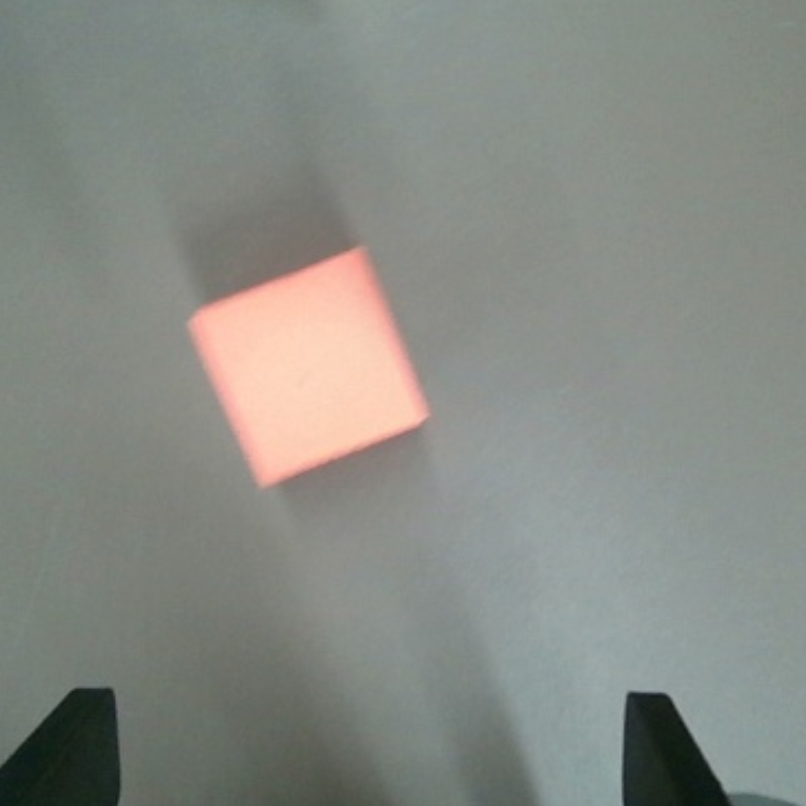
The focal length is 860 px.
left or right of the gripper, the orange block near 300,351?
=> left
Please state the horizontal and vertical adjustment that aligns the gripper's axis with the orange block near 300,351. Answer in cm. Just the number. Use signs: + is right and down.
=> -3.1, -7.2
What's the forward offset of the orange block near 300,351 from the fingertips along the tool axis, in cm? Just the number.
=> 12.6
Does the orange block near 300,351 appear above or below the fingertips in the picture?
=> above
